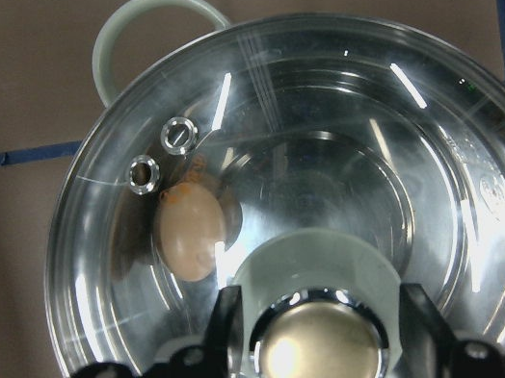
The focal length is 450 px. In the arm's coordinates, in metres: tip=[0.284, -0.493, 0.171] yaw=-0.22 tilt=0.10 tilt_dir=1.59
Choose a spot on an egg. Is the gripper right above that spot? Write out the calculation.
Egg: pixel (191, 224)
Spot straight below the gripper: (319, 308)
Error right in the image ≈ -0.070 m
Error up in the image ≈ 0.013 m
Image right, in the arm's axes = (cos(yaw), sin(yaw)) = (cos(-0.22), sin(-0.22)) = (0.976, -0.218)
Image up, in the arm's axes = (-sin(yaw), cos(yaw)) = (0.218, 0.976)
Move = error right × image right + error up × image up = -0.070 × (0.976, -0.218) + 0.013 × (0.218, 0.976) = (-0.065, 0.028) m
New position = tip + move = (0.284, -0.493) + (-0.065, 0.028) = (0.219, -0.465) m
Distance to move = √((-0.065)² + 0.028²) = 0.071 m
Lined up (within 0.02 m)? 0.071 ≥ 0.02, so no
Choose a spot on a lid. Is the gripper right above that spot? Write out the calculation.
Lid: pixel (305, 128)
Spot straight below the gripper: (319, 308)
Error right in the image ≈ -0.002 m
Error up in the image ≈ 0.068 m
Image right, in the arm's axes = (cos(yaw), sin(yaw)) = (cos(-0.22), sin(-0.22)) = (0.976, -0.218)
Image up, in the arm's axes = (-sin(yaw), cos(yaw)) = (0.218, 0.976)
Move = error right × image right + error up × image up = -0.002 × (0.976, -0.218) + 0.068 × (0.218, 0.976) = (0.013, 0.067) m
New position = tip + move = (0.284, -0.493) + (0.013, 0.067) = (0.297, -0.426) m
Distance to move = √(0.013² + 0.067²) = 0.068 m
Lined up (within 0.02 m)? 0.068 ≥ 0.02, so no
